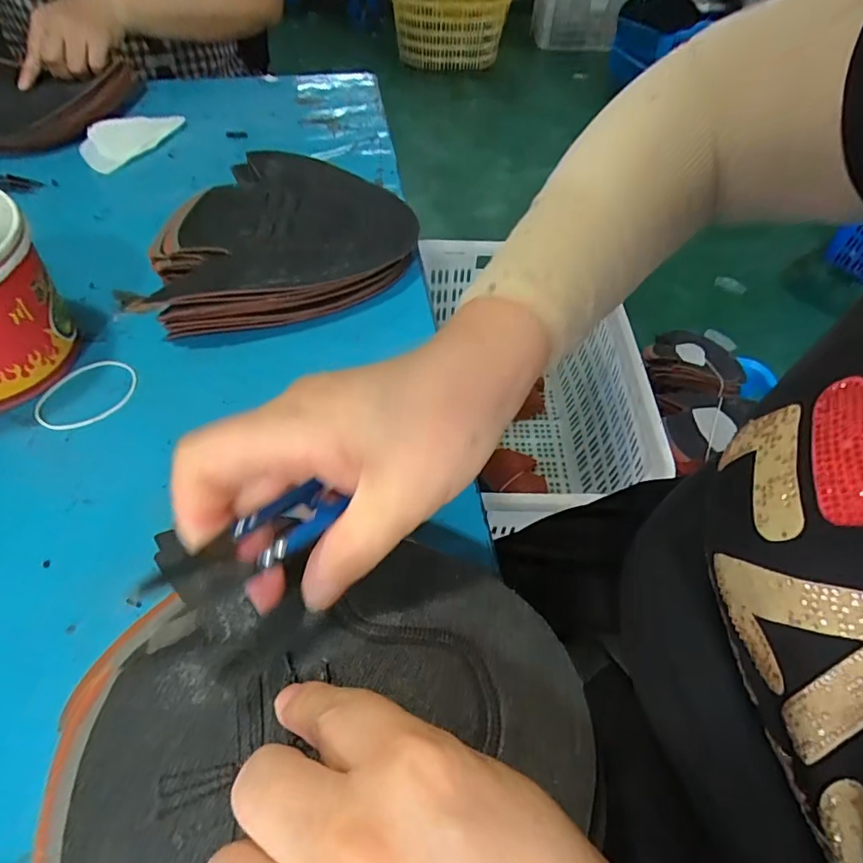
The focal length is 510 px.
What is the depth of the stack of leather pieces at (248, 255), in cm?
39.9
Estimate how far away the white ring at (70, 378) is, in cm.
32.5
